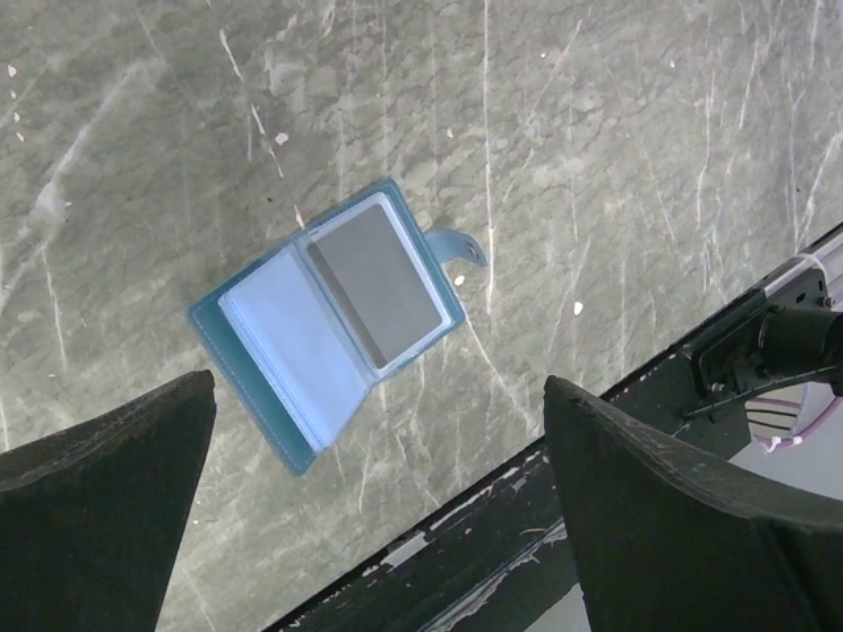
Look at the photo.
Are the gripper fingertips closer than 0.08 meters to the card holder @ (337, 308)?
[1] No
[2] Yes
[1] No
